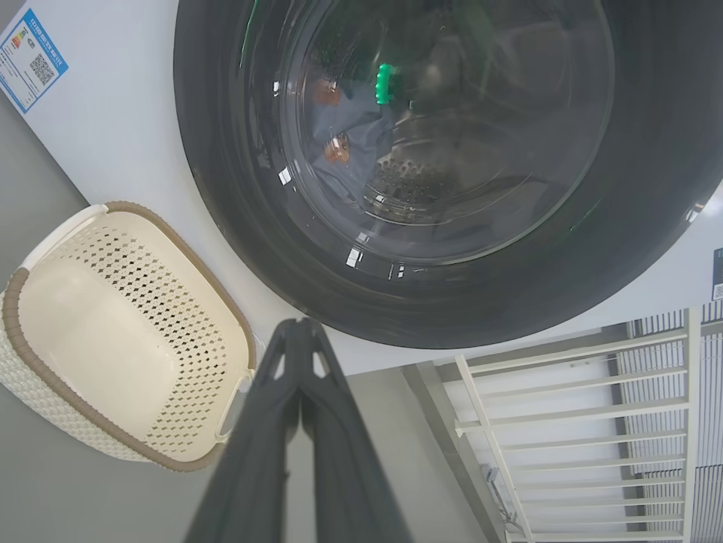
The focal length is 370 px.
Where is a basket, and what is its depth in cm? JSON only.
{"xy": [114, 336], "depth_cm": 50.0}
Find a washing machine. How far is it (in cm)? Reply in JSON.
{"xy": [448, 200], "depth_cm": 41.0}
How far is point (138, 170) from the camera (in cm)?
44.6
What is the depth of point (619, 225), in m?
0.311
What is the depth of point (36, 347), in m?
0.413
